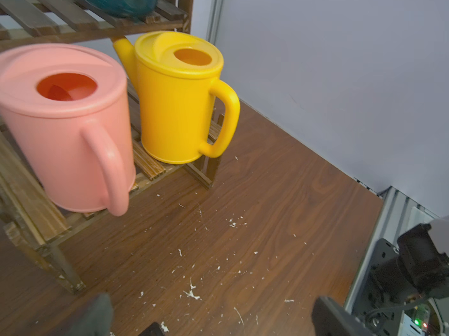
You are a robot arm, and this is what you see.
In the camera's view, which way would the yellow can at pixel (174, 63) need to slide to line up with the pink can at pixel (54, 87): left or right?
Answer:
left
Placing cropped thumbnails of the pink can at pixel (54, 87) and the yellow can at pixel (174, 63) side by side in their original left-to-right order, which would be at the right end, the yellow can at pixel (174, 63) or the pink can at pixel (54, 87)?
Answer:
the yellow can
